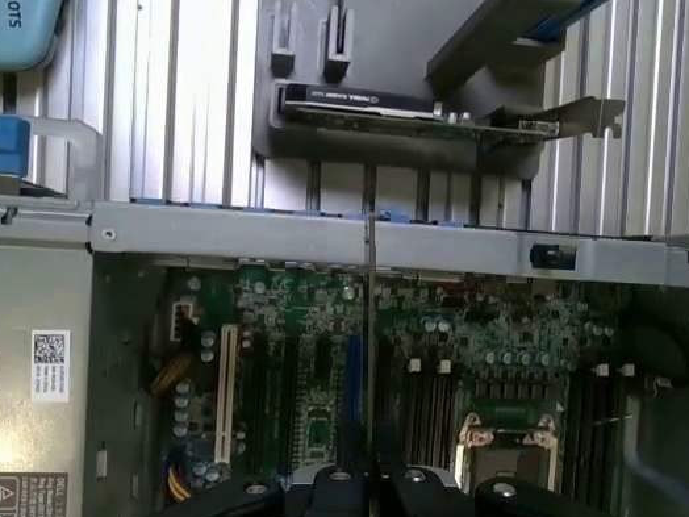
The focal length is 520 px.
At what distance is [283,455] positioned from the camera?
336 millimetres

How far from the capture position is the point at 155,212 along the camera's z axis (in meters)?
0.178

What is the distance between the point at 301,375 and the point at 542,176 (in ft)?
0.752

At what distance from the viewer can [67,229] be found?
17.3 centimetres

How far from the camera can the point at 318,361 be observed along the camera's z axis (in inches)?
13.32

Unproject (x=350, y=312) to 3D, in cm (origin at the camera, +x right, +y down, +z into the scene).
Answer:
(0.4, 3.6, 34.5)

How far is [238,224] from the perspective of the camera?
18.3 cm

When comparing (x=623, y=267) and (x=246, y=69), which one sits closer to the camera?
(x=623, y=267)

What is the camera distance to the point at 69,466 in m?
0.176

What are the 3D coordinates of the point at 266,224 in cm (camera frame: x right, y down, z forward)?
(-2.8, -1.2, 18.5)

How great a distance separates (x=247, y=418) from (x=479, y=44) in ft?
0.886

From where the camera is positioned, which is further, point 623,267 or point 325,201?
point 325,201

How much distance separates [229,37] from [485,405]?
30.8 cm

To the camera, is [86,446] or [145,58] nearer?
[86,446]

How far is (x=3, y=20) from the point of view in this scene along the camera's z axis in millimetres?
296

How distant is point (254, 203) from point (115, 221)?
18.0 cm

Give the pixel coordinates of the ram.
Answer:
[370, 353]

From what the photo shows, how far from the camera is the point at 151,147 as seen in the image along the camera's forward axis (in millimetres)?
340
